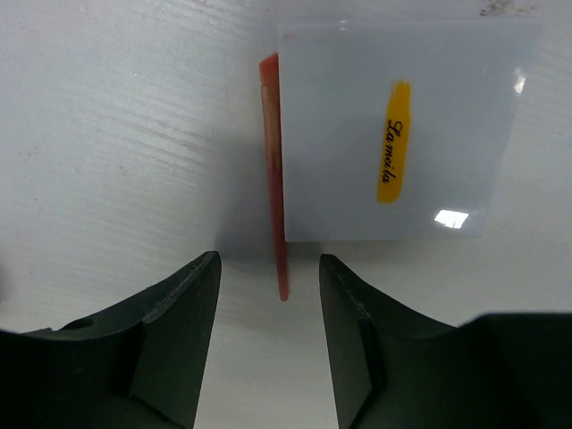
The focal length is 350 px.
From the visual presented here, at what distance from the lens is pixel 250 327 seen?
17.6 centimetres

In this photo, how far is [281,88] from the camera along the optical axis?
0.110m

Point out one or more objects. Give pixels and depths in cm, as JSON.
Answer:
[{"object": "white card", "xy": [447, 116], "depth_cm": 11.3}, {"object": "bench", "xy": [116, 133], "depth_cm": 12.6}, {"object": "red pencil", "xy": [273, 160], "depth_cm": 12.7}]

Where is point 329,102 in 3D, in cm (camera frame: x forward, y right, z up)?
(11.1, 1.5, 3.7)

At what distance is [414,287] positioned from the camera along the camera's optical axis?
0.162 metres

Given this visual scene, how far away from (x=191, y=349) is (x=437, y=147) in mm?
103

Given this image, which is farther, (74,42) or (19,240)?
(19,240)

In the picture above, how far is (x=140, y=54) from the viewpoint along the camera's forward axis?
112 millimetres

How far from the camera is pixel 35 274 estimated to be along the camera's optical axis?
6.28 inches

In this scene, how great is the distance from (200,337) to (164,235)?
0.169 ft

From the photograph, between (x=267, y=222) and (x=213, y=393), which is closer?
(x=267, y=222)

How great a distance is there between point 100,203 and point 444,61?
0.134 metres

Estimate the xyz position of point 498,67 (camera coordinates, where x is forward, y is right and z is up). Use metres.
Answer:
(0.105, 0.066, 0.047)

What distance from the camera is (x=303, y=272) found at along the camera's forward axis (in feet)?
0.519

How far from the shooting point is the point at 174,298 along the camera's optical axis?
0.303ft

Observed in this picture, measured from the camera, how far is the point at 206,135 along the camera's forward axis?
126mm

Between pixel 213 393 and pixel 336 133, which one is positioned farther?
pixel 213 393

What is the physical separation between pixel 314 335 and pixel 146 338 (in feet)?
0.403
